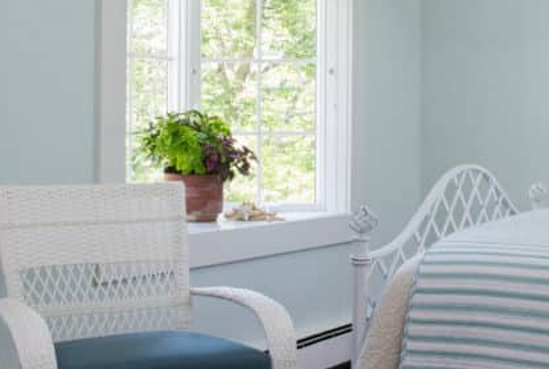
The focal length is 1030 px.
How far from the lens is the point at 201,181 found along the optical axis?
3.83 metres

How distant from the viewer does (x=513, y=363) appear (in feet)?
7.39

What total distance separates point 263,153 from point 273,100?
236 mm

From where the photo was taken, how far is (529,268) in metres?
2.31

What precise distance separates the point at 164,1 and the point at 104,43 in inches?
45.7

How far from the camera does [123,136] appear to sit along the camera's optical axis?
3.11 m

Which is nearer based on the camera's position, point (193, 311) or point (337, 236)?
point (193, 311)

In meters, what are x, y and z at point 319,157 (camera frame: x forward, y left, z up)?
(4.48, -0.19, 0.12)

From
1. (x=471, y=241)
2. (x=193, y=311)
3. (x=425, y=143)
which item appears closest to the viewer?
(x=471, y=241)

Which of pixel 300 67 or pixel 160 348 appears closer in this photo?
pixel 160 348

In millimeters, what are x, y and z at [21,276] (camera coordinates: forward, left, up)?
(2543, 632, -230)

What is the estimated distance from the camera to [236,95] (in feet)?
14.3

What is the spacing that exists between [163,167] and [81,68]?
104cm

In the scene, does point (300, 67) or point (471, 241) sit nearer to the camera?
point (471, 241)

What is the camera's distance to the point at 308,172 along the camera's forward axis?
450cm

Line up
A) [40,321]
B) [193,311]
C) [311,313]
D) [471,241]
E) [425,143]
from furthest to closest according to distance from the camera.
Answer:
[425,143]
[311,313]
[193,311]
[471,241]
[40,321]

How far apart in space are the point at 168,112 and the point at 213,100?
18.6 inches

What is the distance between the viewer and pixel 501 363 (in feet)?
7.42

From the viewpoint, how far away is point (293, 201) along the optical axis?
446 centimetres

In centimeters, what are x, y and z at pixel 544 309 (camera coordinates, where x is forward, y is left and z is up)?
(225, -58, -27)

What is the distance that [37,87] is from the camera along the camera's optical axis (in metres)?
2.81

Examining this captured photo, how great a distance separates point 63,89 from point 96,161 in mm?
247

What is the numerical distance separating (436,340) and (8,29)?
1373mm
